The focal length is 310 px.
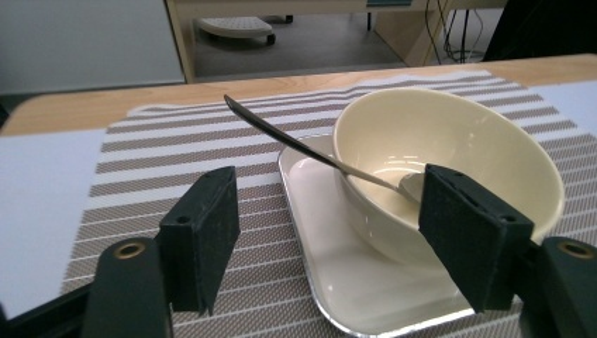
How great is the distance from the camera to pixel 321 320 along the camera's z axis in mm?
166

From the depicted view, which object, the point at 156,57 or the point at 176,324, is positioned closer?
the point at 176,324

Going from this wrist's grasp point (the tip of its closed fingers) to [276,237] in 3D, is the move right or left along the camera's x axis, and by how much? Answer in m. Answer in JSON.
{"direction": "left", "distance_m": 0.025}

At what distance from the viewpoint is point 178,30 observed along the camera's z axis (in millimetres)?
1152

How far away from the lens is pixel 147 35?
1.133 meters

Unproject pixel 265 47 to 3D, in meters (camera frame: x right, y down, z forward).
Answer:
(-0.178, -0.664, 1.668)

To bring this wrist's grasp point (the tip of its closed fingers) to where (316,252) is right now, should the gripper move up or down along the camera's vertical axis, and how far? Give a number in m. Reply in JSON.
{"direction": "down", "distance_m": 0.047}

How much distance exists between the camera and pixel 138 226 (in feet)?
0.656

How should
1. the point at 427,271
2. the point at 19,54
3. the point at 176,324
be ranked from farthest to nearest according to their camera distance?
the point at 19,54
the point at 427,271
the point at 176,324

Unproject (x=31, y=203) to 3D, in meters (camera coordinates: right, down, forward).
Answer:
(-0.183, 0.024, 0.208)

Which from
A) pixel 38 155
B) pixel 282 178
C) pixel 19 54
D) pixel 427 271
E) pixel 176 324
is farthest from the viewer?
pixel 19 54

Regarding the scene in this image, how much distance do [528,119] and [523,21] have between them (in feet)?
3.601

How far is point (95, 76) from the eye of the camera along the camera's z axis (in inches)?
47.03

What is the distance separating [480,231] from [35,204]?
26.1cm

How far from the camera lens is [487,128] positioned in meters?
0.195

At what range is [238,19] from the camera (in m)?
1.644

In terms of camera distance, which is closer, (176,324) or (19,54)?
(176,324)

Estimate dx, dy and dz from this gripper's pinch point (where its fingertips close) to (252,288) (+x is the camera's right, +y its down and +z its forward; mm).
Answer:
(-37, 63, 64)

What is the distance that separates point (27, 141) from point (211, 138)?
0.150 meters

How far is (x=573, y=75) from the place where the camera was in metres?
0.414

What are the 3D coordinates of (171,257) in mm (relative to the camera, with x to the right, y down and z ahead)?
(-28, 20, 67)

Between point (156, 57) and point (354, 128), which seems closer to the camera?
point (354, 128)

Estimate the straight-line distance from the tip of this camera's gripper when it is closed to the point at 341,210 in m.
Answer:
0.109

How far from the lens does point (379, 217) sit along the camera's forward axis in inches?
5.56

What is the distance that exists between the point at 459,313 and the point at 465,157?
10.3 cm

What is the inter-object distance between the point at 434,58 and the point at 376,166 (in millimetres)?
1563

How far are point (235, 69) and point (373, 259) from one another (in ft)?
4.740
